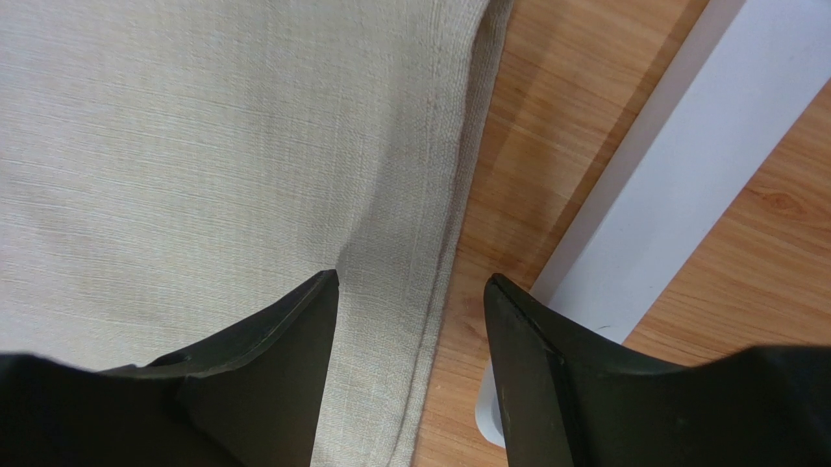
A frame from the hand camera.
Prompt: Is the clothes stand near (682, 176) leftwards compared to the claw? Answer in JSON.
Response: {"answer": false}

